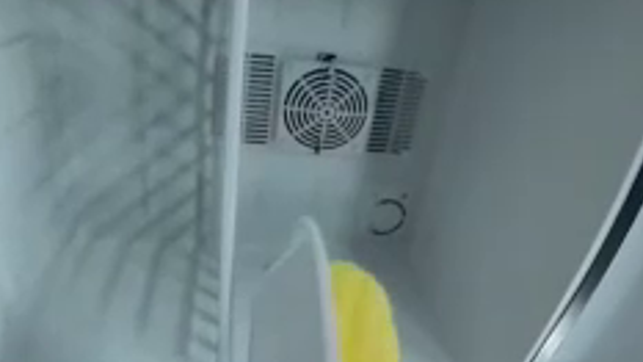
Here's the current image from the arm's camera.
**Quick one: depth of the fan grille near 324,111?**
38.2cm

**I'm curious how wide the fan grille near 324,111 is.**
7.9cm

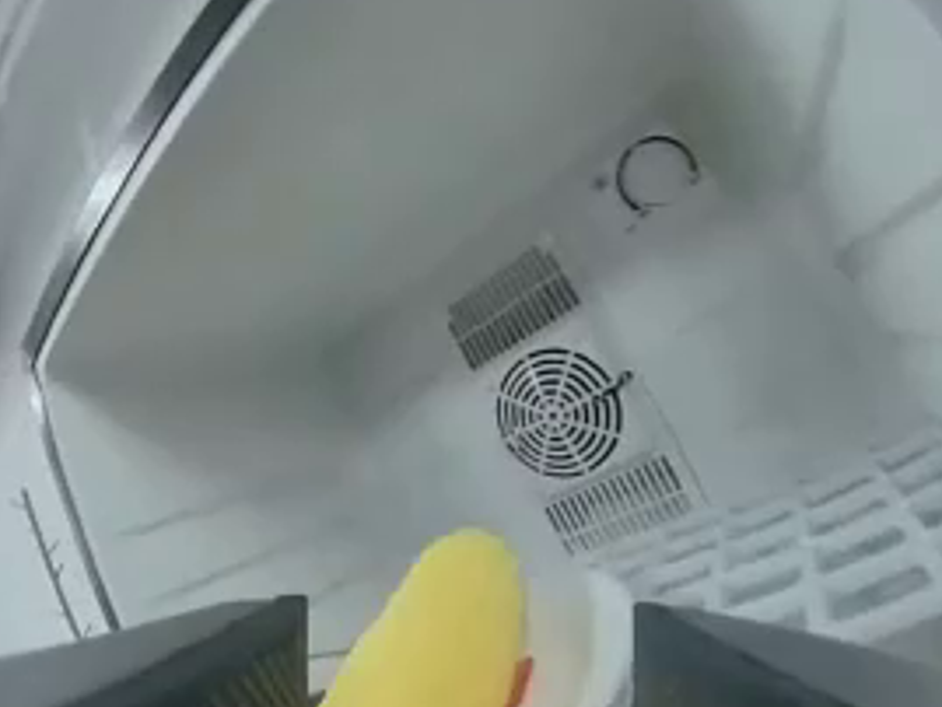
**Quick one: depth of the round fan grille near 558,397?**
31.3cm

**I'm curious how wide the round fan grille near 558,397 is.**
7.6cm

